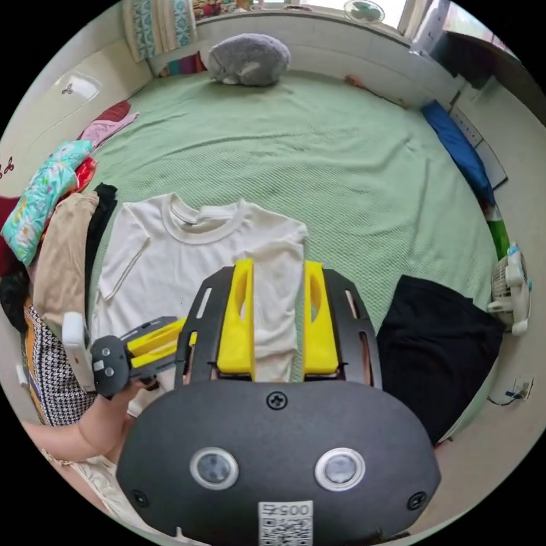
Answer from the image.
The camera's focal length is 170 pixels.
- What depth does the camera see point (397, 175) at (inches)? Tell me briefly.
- Measured from the camera, point (397, 175) is 14.1 inches away.
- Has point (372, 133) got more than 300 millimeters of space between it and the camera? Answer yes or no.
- Yes
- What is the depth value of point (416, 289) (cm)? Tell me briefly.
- From the viewpoint of this photo, point (416, 289) is 23.0 centimeters away.
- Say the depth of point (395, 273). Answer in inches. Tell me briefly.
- Seen from the camera, point (395, 273) lies at a depth of 11.2 inches.
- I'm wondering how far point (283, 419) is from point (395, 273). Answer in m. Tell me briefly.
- The 3D distance between point (395, 273) and point (283, 419) comes to 0.338 meters.
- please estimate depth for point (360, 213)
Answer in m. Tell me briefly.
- In camera coordinates, point (360, 213) has a depth of 0.320 meters.
